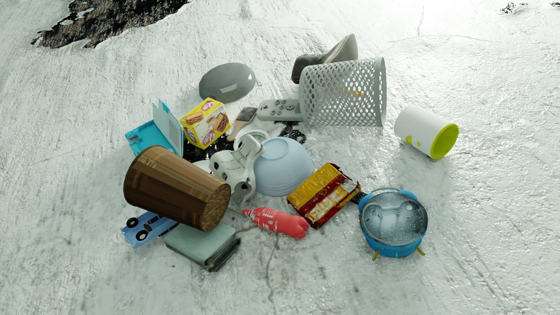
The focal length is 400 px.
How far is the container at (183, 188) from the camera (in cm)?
78.4
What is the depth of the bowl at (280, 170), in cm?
89.2
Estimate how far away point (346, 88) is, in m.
1.062
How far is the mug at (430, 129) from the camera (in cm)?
85.6
